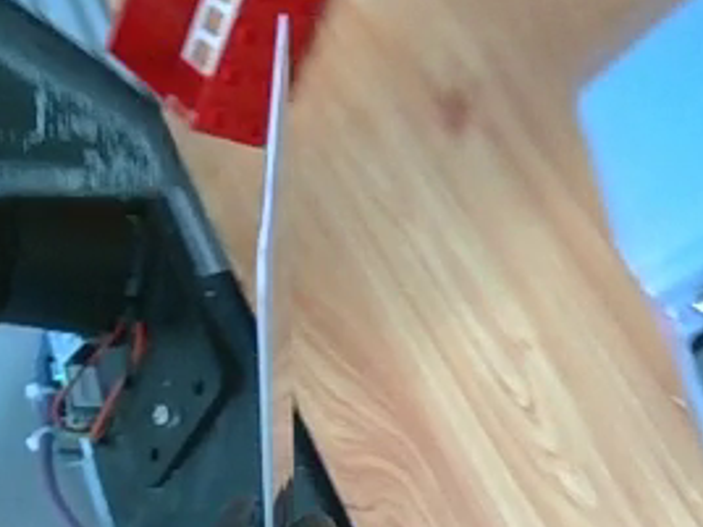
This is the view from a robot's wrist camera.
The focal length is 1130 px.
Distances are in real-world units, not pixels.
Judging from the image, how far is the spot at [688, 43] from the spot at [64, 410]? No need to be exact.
35 centimeters or so.

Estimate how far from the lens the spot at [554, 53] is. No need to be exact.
I'd say 33 centimeters.

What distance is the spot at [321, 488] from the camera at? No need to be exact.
Its depth is about 38 centimeters.

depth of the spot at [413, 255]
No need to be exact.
Depth: 37 centimeters.

